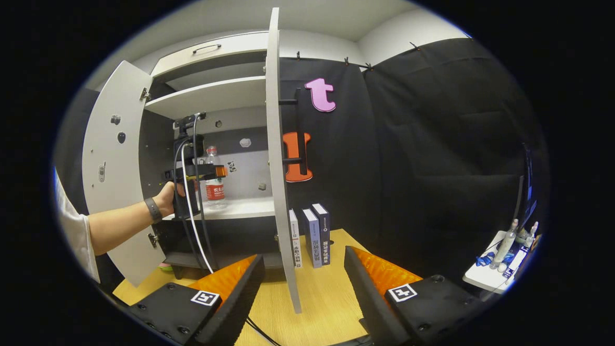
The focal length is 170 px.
shallower of point <163, 165> and point <327, 118> - point <163, 165>
point <326, 261> distance from point <327, 118> - 88.0 cm
point <403, 175> z-depth - 89.7 cm
more distant: point <326, 261> or point <375, 202> - point <375, 202>
